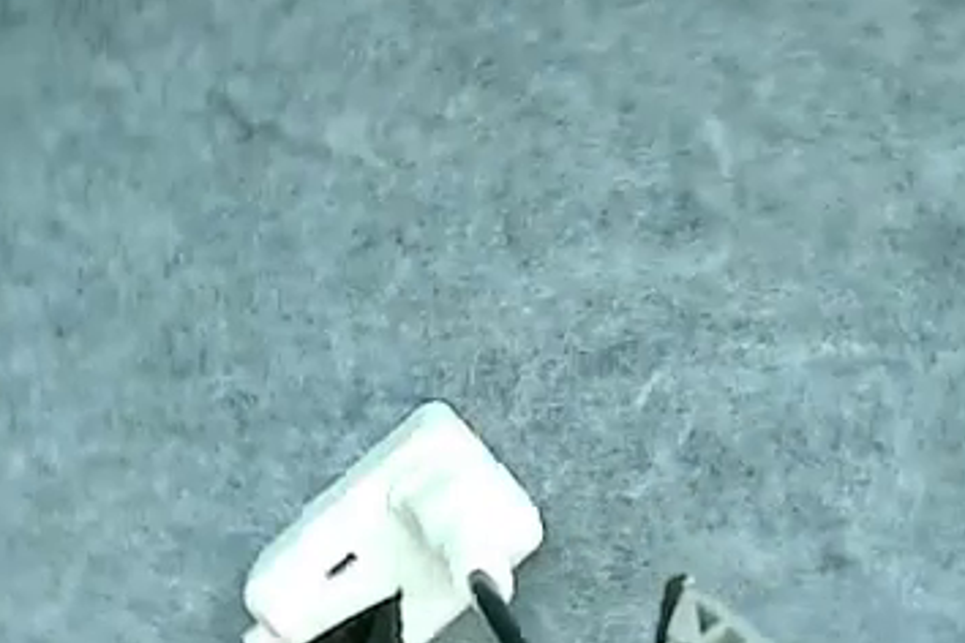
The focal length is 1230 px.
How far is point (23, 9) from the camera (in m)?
0.20
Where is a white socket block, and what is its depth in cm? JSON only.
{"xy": [396, 529], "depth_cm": 21.5}
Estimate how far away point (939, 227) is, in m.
0.22
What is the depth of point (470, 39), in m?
0.21
